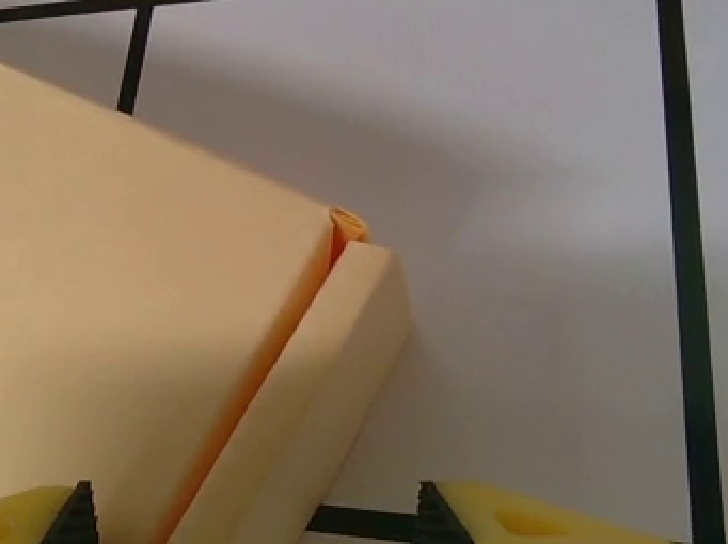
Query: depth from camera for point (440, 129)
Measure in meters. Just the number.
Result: 0.148
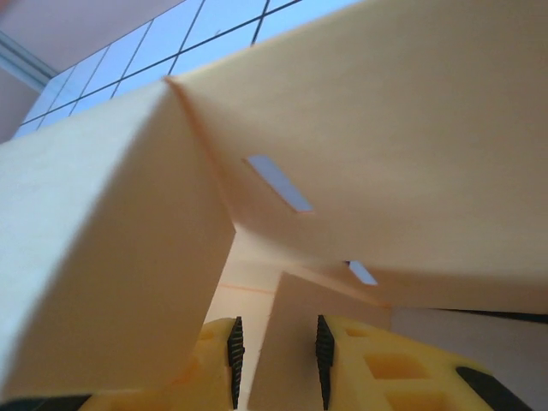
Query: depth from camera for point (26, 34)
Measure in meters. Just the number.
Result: 0.553
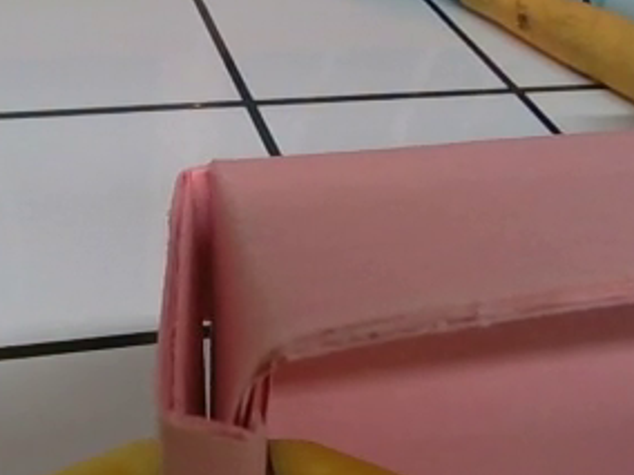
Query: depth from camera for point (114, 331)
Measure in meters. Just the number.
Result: 0.202
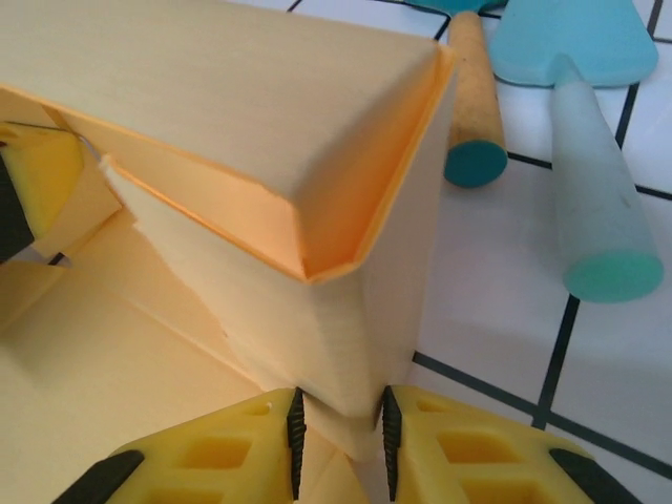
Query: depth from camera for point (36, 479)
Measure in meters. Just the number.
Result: 0.138
